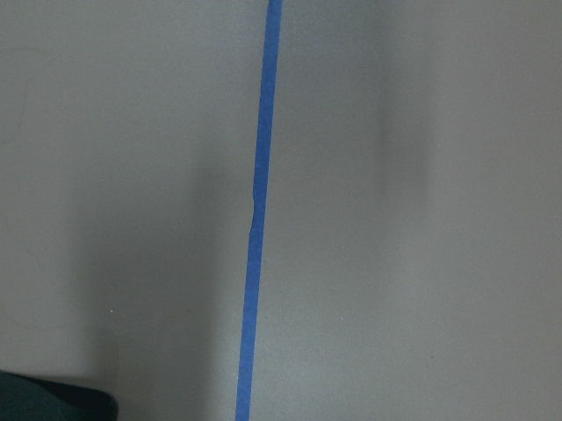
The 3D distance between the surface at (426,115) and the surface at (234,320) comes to 20.2 cm.
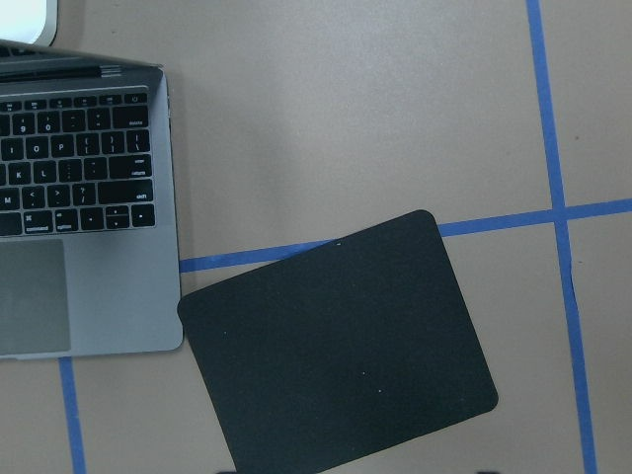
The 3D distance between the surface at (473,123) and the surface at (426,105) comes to 3.9 cm.
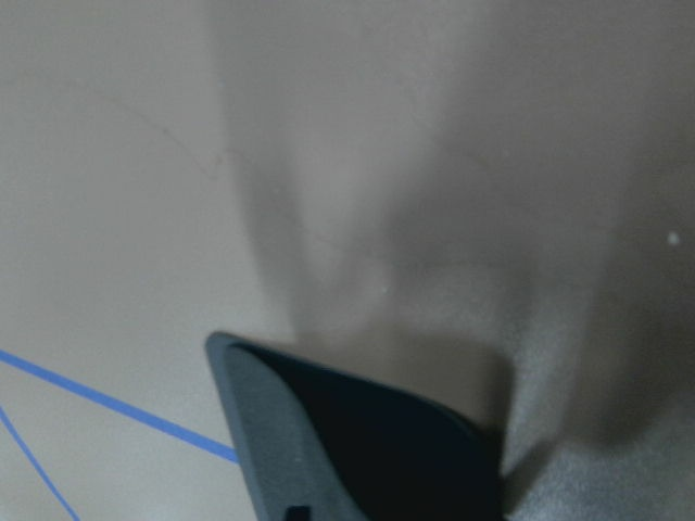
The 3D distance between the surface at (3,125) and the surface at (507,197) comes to 14.4 cm.
